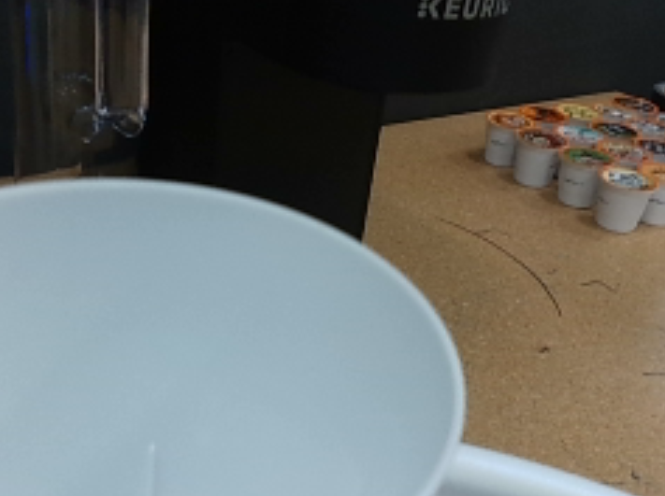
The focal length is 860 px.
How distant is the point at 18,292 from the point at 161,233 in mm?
21

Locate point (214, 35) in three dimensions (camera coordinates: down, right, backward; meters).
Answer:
(-0.108, -0.060, -0.440)

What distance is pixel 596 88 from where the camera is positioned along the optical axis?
1.111 metres

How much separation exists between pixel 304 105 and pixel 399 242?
0.231 m

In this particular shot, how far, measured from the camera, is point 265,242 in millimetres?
122

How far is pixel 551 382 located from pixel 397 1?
11.12 inches

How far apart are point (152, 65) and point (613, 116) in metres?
0.577

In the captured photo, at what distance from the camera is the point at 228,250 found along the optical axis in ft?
0.409

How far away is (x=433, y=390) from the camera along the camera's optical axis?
99 millimetres

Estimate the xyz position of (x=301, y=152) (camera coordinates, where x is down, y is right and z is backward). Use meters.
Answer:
(-0.055, -0.018, -0.499)

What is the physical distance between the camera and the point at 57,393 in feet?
0.435

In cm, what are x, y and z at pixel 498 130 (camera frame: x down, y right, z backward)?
(-11.4, 16.1, -84.5)

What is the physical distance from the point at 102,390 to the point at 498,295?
0.523 m

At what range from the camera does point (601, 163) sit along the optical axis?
0.787 metres

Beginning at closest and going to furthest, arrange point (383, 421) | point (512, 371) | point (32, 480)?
point (383, 421), point (32, 480), point (512, 371)

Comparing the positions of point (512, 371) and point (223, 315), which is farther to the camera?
point (512, 371)

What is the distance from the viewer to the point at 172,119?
1.617 ft

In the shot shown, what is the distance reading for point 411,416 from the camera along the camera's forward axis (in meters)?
0.104

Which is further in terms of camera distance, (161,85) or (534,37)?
(534,37)

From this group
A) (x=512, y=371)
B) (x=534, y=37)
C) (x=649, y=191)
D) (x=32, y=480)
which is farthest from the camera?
(x=534, y=37)

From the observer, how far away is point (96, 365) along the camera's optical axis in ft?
0.437

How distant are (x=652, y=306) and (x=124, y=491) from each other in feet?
1.883

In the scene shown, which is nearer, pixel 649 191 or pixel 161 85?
pixel 161 85
